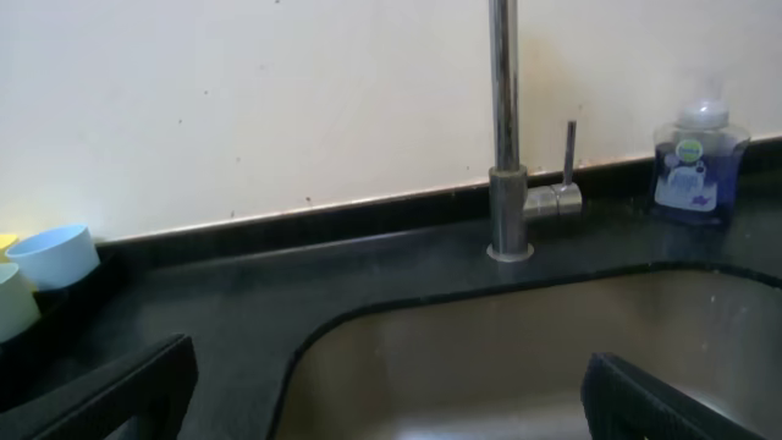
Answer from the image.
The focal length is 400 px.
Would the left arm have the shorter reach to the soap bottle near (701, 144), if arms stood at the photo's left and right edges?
No
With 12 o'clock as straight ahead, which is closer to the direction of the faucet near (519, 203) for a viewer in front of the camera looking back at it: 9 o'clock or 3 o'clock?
9 o'clock
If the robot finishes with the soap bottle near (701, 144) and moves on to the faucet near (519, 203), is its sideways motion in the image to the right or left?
Left
